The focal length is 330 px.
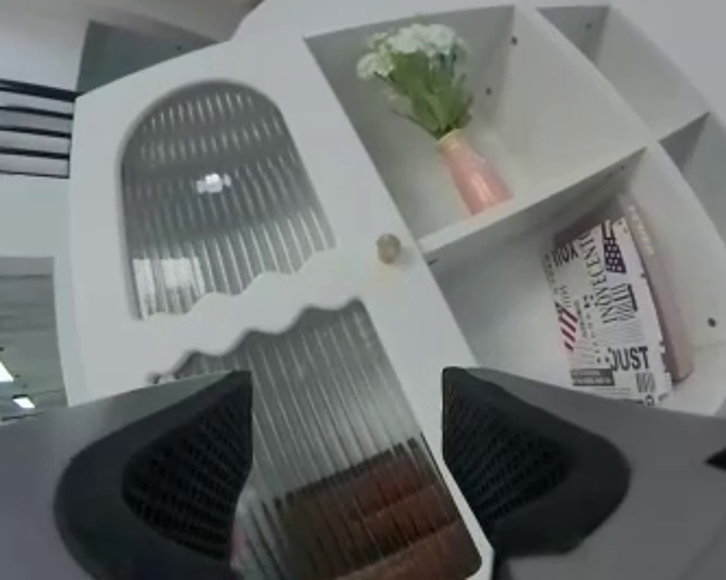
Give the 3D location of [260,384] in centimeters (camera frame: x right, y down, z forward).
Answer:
(-7.5, 7.3, 24.4)

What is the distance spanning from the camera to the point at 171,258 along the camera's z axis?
258 millimetres

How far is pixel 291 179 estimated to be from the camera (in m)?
0.279

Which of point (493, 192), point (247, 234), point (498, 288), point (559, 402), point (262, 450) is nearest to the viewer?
point (559, 402)

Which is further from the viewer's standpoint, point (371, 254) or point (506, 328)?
point (506, 328)

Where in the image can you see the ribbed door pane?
(343, 496)

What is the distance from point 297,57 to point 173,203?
0.213 meters

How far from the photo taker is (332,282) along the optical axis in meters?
0.256

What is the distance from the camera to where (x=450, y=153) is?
15.51 inches

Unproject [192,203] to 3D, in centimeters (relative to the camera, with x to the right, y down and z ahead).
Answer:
(-15.5, -7.4, 27.0)

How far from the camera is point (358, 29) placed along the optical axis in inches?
13.36

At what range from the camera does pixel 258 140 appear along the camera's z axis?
286mm

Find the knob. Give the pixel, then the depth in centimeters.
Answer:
(389, 249), 24.9 centimeters

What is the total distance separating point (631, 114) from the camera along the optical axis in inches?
13.92

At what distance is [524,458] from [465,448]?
2.6 centimetres

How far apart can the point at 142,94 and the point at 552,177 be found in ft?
2.136

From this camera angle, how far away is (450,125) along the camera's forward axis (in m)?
0.386

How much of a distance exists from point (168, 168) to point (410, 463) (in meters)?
0.337

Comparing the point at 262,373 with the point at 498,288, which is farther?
the point at 498,288
